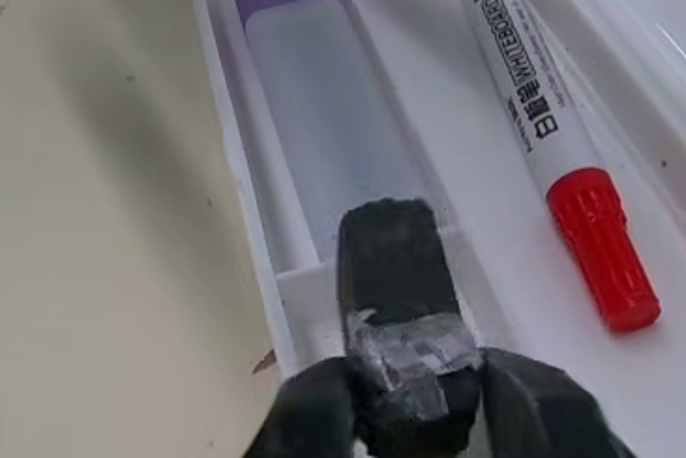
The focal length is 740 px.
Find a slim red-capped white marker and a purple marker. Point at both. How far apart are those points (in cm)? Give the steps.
Slim red-capped white marker: at (576, 186), depth ≈ 14.7 cm
Purple marker: at (343, 141), depth ≈ 16.5 cm
Offset across the image ≈ 4.8 cm
Depth offset = 16.5 − 14.7 = 1.8 cm
Straight-line distance = √(offset across the image² + depth offset²) = √(4.8² + 1.8²) = 5.1 cm
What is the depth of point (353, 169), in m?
0.16
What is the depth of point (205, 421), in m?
0.14
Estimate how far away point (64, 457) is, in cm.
13.7
